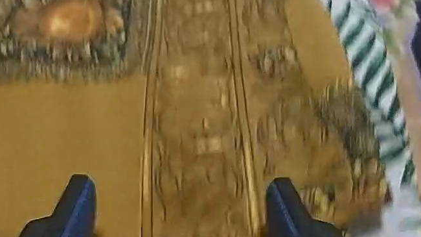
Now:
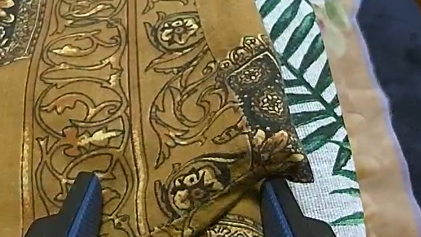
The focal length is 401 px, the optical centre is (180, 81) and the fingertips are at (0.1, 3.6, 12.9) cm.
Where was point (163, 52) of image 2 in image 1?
[265, 80]
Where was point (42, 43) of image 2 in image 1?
[155, 62]
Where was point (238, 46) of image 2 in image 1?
[331, 81]
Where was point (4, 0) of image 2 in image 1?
[114, 20]
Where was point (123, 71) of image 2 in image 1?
[231, 93]
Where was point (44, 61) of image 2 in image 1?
[159, 78]
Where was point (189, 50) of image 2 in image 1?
[288, 80]
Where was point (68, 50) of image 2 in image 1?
[181, 71]
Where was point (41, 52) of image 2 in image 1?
[156, 71]
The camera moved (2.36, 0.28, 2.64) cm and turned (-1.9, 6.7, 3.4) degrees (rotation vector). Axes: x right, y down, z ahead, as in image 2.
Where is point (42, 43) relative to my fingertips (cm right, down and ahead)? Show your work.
Same point in image 1: (155, 62)
Lens distortion: too large to triangulate
Estimated depth ≈ 14.8 cm
Right of the camera ≈ -5.3 cm
Down from the camera ≈ -1.5 cm
From the fingertips = (right, down, depth) − fingertips = (-5.3, -1.5, 14.8) − (0.1, 3.6, 12.9) = (-5.4, -5.1, 1.9) cm
If I closed now, would that point be between the fingertips? no
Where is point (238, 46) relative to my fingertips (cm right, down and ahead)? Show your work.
Same point in image 1: (331, 81)
Lens distortion: too large to triangulate
Estimated depth ≈ 13.4 cm
Right of the camera = (x − centre x) × depth / focal length = (238 − 180) × 13.4 / 401 = 1.9 cm
Down from the camera = (y − centre y) × depth / focal length = (46 − 81) × 13.4 / 401 = -1.2 cm
From the fingertips = (right, down, depth) − fingertips = (1.9, -1.2, 13.4) − (0.1, 3.6, 12.9) = (1.8, -4.8, 0.5) cm
If I closed now, would that point be between the fingertips? no
